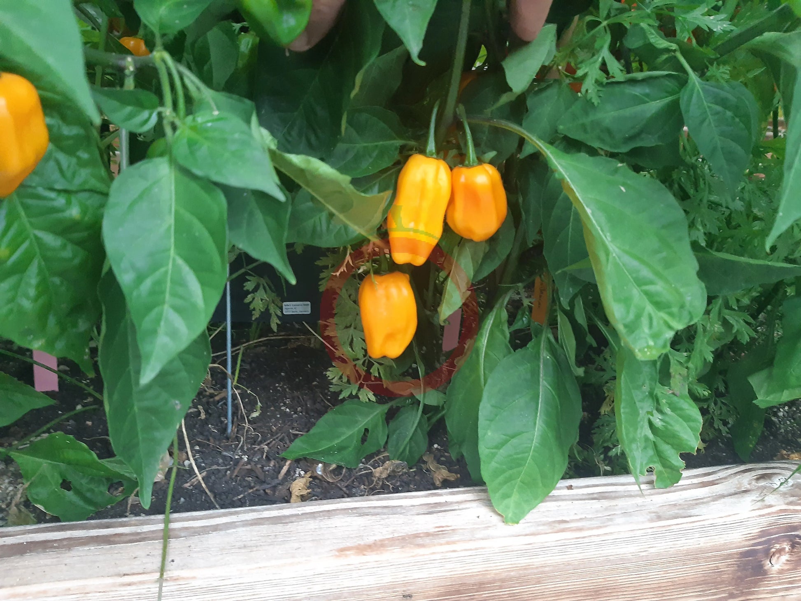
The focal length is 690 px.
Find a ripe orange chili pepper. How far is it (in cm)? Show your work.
Location: (419, 205)
Endpoints: (408, 261), (436, 105)
Size in pixels = √((436 − 408)² + (261 − 105)²) = 158 px
True size ≈ 8.1 cm
Distance = focal length × true size ÷ size in pixels = 690 × 8.1 ÷ 158 = 35.4 cm
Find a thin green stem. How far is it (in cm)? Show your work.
Location: (165, 94)
Endpoints: (159, 50), (171, 140)
Size in pixels = √((171 − 159)² + (140 − 50)²) = 91 px
True size ≈ 3.6 cm
Distance = focal length × true size ÷ size in pixels = 690 × 3.6 ÷ 91 = 27.3 cm
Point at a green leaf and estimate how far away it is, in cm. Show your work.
Location: (149, 400)
Endpoints: (109, 270), (149, 506)
Size in pixels = √((149 − 109)² + (506 − 270)²) = 239 px
True size ≈ 10.1 cm
Distance = focal length × true size ÷ size in pixels = 690 × 10.1 ÷ 239 = 29.2 cm
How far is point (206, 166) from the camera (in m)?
0.254
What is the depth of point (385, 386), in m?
0.498
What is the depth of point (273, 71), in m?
0.331
